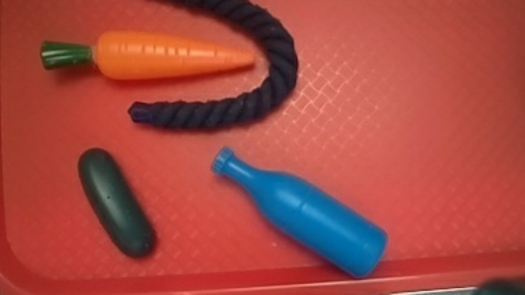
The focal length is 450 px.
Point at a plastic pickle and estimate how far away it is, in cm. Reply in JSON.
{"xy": [115, 203], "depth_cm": 26.7}
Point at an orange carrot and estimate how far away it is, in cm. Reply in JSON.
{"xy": [154, 58], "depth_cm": 26.8}
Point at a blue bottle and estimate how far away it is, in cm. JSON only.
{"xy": [300, 214], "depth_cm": 25.9}
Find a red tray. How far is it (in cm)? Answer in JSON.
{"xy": [435, 17], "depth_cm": 29.2}
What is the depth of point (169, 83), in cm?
28.5
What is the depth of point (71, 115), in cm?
28.2
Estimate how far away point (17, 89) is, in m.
0.281
